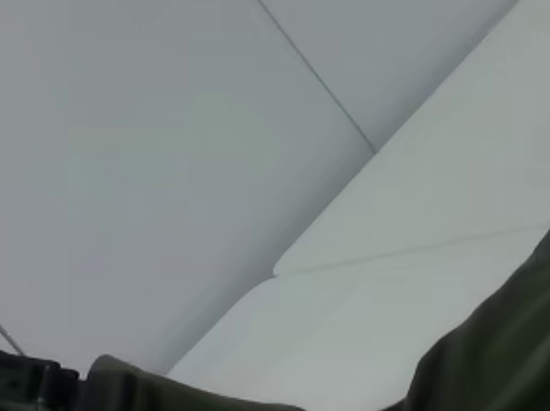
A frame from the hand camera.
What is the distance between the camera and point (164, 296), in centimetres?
about 102.6 centimetres

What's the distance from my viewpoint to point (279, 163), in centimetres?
about 109.5 centimetres

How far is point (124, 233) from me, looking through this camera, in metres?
about 1.019 metres

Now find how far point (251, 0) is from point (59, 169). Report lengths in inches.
about 10.2 inches

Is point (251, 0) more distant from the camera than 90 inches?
no

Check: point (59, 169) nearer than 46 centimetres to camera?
no

